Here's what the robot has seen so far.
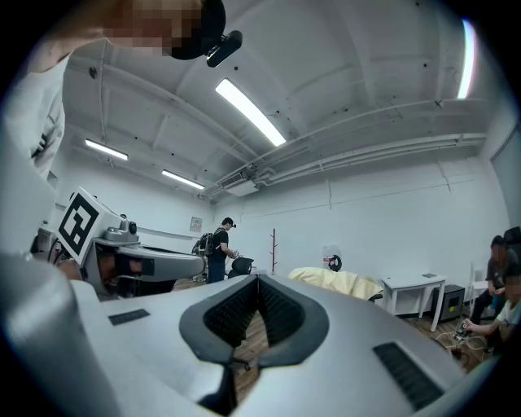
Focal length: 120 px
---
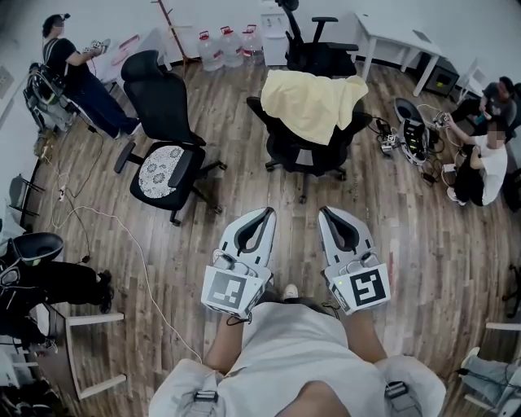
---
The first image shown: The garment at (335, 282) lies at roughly 0.3 m from the camera.
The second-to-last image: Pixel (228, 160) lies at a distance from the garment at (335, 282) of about 3.4 m.
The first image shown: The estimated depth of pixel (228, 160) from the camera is 3.1 m.
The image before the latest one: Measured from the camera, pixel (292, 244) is 2.5 m away.
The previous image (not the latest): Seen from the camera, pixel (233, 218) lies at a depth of 4.0 m.
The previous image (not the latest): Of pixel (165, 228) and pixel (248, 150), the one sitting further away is pixel (165, 228).
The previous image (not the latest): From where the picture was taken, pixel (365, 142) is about 1.8 m away.
